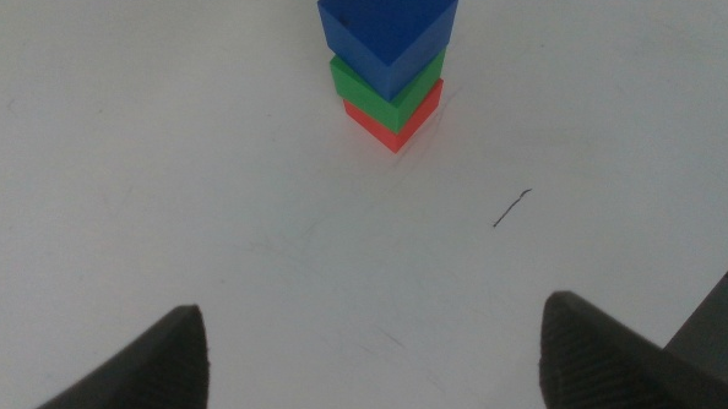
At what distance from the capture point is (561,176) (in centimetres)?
40.1

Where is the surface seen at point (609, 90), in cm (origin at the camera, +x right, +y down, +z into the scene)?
(18.1, -8.4, 41.0)

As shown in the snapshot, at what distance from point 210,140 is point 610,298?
0.32 metres

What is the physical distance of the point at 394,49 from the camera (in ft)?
0.91

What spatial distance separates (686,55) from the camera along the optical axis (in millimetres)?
409

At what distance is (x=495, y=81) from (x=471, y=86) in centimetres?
1.9

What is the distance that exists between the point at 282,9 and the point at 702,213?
348mm

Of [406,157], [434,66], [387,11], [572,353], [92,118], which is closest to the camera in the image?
[572,353]

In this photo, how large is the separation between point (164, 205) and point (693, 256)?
0.38 m

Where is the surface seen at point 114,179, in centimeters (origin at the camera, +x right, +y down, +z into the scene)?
(-19.4, -2.0, 43.3)

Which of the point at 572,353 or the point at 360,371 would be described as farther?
the point at 360,371

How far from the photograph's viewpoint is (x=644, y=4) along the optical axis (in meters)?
0.42

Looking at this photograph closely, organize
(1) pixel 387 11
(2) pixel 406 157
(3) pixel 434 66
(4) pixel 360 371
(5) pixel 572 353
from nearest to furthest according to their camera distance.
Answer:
(5) pixel 572 353 < (1) pixel 387 11 < (3) pixel 434 66 < (4) pixel 360 371 < (2) pixel 406 157

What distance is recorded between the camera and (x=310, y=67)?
436 millimetres

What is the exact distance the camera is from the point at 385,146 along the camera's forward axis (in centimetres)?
41.6

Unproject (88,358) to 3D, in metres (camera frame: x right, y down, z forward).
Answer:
(-0.201, 0.113, 0.409)

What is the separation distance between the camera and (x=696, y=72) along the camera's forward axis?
0.41 meters

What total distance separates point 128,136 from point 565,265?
344 millimetres

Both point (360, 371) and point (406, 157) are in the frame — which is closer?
point (360, 371)

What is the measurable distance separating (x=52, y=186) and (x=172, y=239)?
108 mm

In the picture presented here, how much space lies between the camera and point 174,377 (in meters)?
0.10

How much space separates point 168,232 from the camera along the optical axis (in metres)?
0.42

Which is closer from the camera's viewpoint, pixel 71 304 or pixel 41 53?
pixel 71 304
